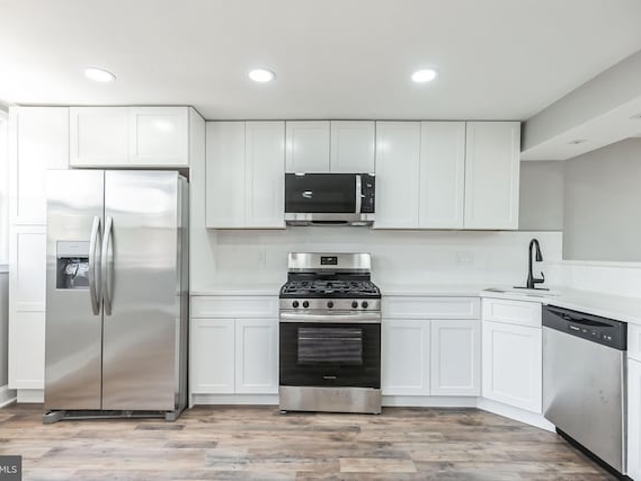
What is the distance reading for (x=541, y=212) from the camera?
3586mm

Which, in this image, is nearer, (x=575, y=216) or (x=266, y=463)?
(x=266, y=463)

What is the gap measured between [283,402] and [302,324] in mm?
610

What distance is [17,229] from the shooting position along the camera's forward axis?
2.86 meters

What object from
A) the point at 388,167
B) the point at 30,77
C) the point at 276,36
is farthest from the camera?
the point at 388,167

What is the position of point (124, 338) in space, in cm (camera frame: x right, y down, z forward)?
(-143, 71, 269)

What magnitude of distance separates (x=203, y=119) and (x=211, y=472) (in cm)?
261

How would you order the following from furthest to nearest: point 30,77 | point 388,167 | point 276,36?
1. point 388,167
2. point 30,77
3. point 276,36

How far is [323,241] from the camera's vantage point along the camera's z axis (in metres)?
3.59

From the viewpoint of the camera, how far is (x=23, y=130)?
9.41 feet

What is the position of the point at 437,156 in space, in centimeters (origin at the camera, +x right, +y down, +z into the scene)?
(100, -73, 331)

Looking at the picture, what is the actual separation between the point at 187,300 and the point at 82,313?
2.40 feet

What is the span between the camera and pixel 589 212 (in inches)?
136

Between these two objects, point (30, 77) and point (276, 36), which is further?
point (30, 77)

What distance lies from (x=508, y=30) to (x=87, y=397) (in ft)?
11.5

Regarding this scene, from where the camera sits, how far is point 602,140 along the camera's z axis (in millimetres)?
2951

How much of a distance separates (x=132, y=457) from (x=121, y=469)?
0.12 meters

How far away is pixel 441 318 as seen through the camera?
3.05 meters

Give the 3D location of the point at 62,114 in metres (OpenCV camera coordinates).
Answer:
(-2.02, -0.99, 2.87)

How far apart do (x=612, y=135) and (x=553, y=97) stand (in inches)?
20.5

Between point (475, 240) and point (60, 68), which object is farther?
point (475, 240)

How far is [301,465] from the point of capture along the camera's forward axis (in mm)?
2181

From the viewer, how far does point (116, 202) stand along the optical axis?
2682 millimetres
